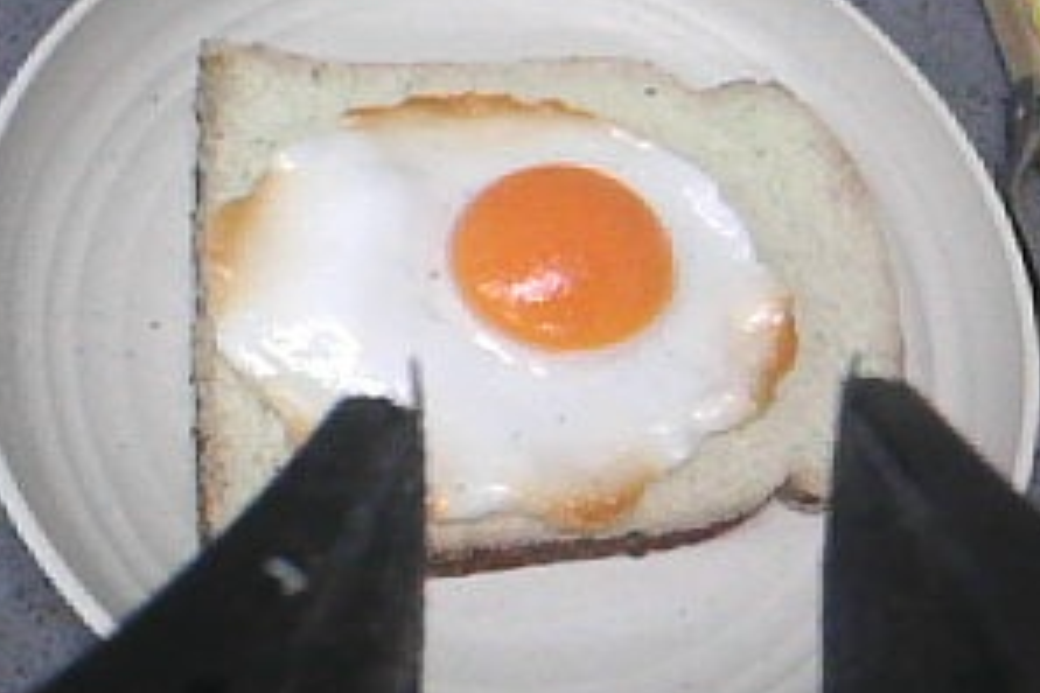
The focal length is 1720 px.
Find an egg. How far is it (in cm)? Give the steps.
Position in the image: (527, 260)
Edges: (338, 123), (656, 478)
Size in the image = √((656 - 338)² + (478 - 123)²) = 477 px
True size ≈ 8.9 cm
Distance = focal length × true size / size in the image = 1720 × 8.9 / 477 = 32.1 cm
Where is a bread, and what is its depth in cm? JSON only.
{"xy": [782, 173], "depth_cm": 35.0}
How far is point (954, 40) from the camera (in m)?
0.413
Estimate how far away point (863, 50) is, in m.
0.368
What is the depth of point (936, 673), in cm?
10.3
